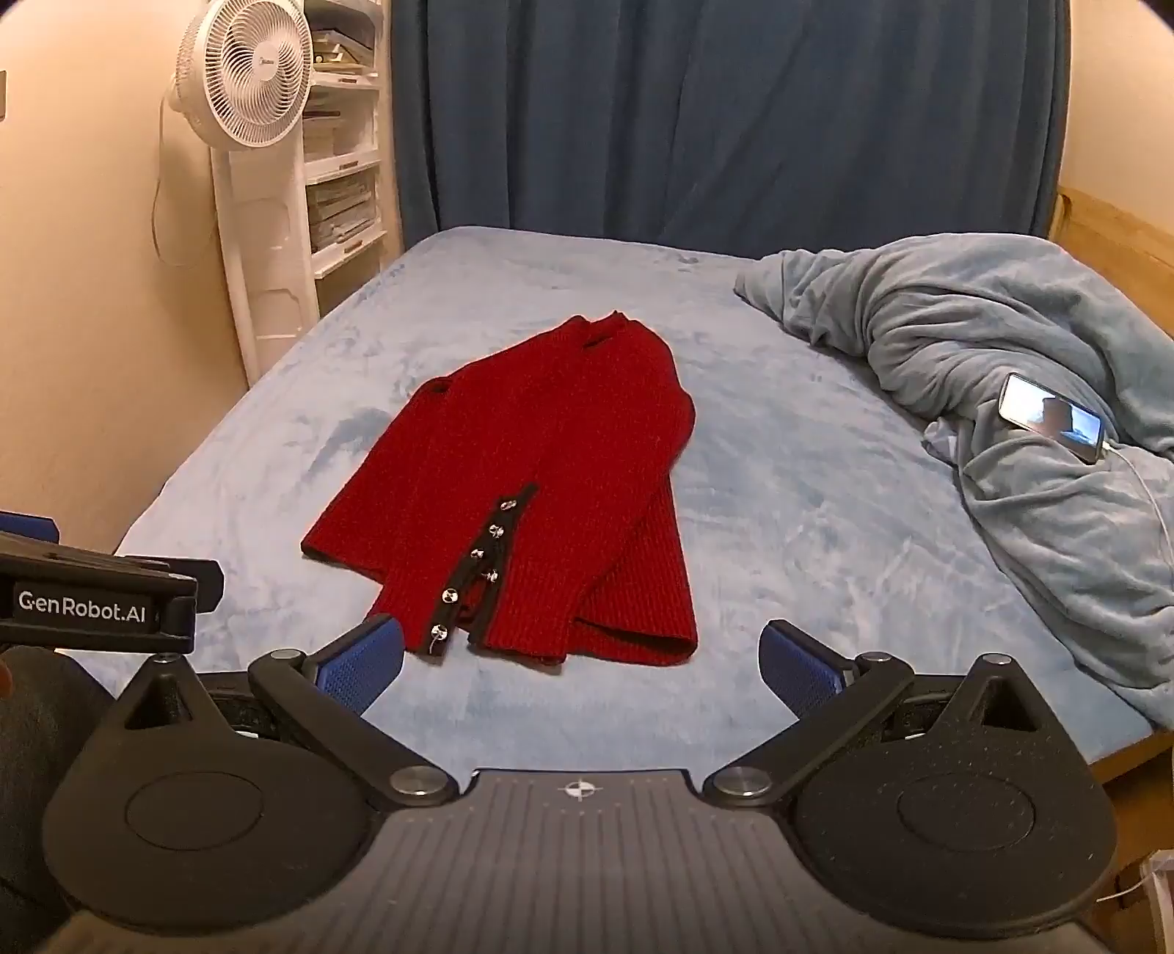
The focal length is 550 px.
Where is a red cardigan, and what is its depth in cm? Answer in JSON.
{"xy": [511, 514], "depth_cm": 47.9}
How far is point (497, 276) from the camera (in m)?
1.148
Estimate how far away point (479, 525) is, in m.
0.473
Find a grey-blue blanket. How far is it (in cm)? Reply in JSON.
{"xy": [943, 316], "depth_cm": 67.4}
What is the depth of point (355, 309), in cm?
94.6
